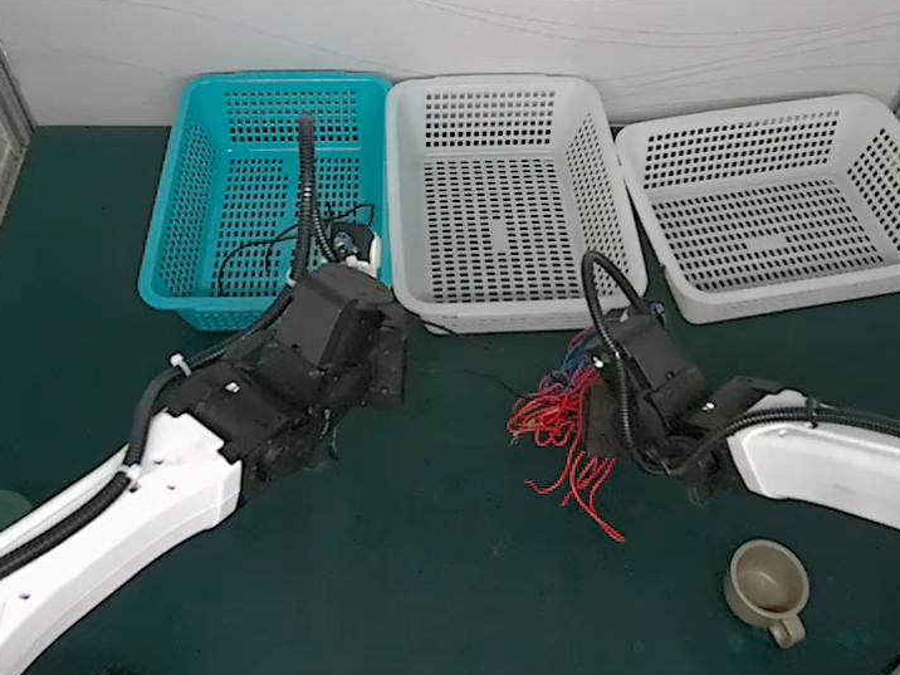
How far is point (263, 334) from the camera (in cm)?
62.7
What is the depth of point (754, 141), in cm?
105.9
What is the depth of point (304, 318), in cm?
61.4
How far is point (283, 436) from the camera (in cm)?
57.0
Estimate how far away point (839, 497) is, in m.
0.589
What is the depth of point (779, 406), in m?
0.651
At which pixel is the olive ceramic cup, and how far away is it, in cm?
(767, 583), 85.6 cm
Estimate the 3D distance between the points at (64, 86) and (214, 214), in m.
0.282
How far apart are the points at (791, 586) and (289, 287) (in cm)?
55.5
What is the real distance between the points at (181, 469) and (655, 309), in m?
0.471
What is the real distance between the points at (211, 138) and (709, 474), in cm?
76.6
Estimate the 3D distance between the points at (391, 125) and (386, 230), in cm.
16.2
